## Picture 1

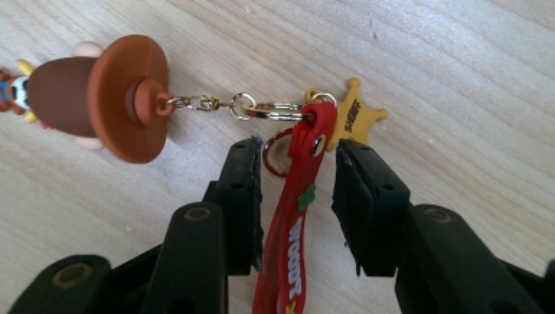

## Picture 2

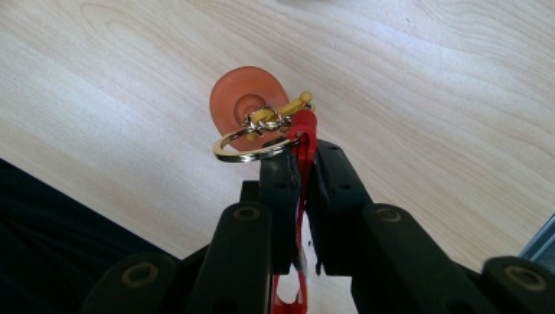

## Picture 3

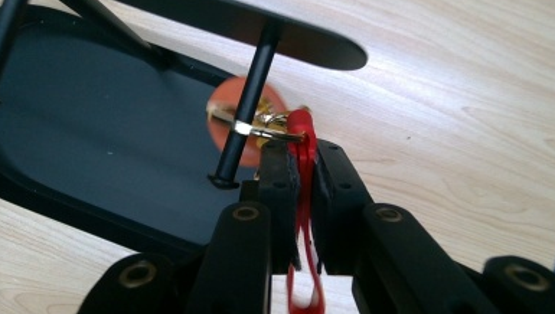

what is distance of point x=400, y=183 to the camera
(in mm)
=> 268 millimeters
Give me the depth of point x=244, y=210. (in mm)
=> 76 millimeters
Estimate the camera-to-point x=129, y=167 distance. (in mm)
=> 265 millimeters
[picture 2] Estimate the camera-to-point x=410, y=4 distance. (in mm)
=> 227 millimeters
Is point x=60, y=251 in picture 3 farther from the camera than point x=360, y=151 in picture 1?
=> Yep
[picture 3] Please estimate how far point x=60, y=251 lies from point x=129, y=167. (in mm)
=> 97 millimeters
